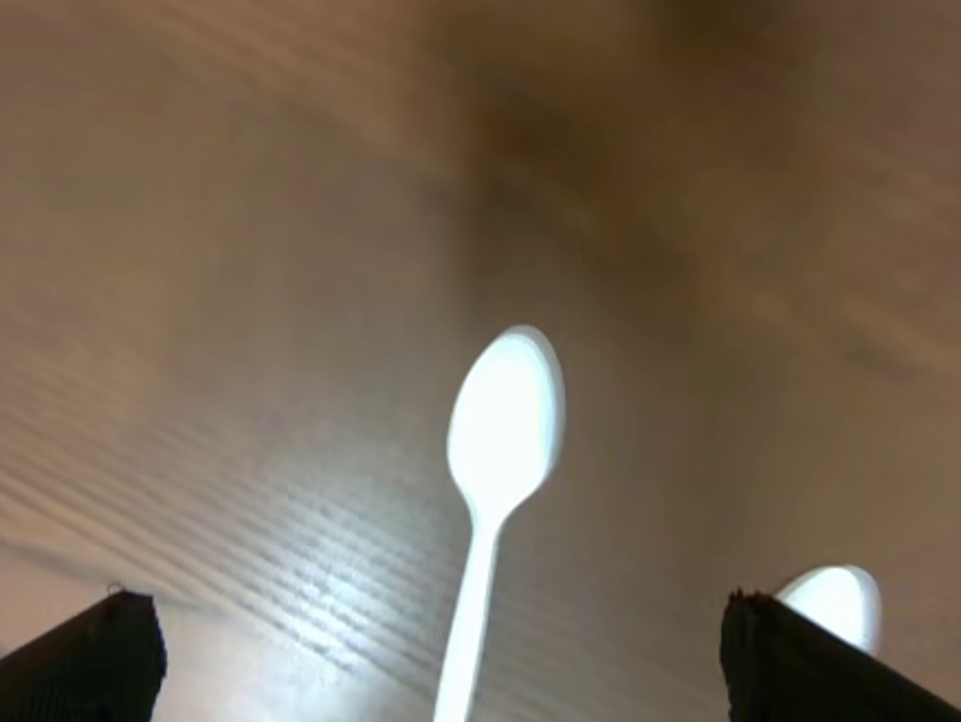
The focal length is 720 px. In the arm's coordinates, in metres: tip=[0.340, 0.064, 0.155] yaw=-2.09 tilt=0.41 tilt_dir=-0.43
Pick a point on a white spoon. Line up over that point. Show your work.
White spoon: pixel (509, 410)
Spot straight below the gripper: (448, 452)
Offset right in the picture ≈ 0.022 m
Offset up in the picture ≈ 0.015 m
Picture right, in the arm's axes = (cos(yaw), sin(yaw)) = (cos(-2.09), sin(-2.09)) = (-0.496, -0.868)
Picture up, in the arm's axes = (-sin(yaw), cos(yaw)) = (0.868, -0.496)
Move = offset right × picture right + offset up × picture up = 0.022 × (-0.496, -0.868) + 0.015 × (0.868, -0.496) = (0.002, -0.027) m
Goal = tip + move = (0.340, 0.064) + (0.002, -0.027) = (0.342, 0.037) m
Length of the move = √(0.002² + (-0.027)²) = 0.027 m
Lined up to begin with (within 0.02 m)? 0.027 ≥ 0.02, so no
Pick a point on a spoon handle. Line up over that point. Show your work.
Spoon handle: pixel (469, 617)
Spot straight below the gripper: (448, 452)
Offset right in the picture ≈ 0.009 m
Offset up in the picture ≈ -0.060 m
Picture right, in the arm's axes = (cos(yaw), sin(yaw)) = (cos(-2.09), sin(-2.09)) = (-0.496, -0.868)
Picture up, in the arm's axes = (-sin(yaw), cos(yaw)) = (0.868, -0.496)
Move = offset right × picture right + offset up × picture up = 0.009 × (-0.496, -0.868) + (-0.060) × (0.868, -0.496) = (-0.057, 0.022) m
Goal = tip + move = (0.340, 0.064) + (-0.057, 0.022) = (0.283, 0.086) m
Length of the move = √((-0.057)² + 0.022²) = 0.061 m
Lined up to begin with (within 0.02 m)? 0.061 ≥ 0.02, so no
